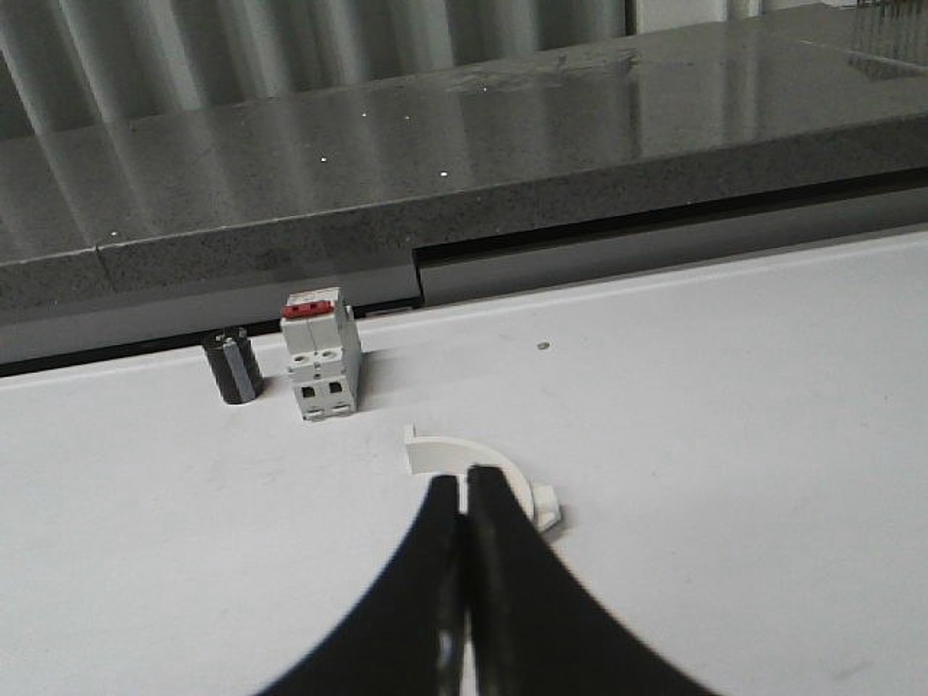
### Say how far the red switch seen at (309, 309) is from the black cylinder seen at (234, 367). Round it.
Approximately 8 cm.

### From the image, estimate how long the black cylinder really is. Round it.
Approximately 5 cm.

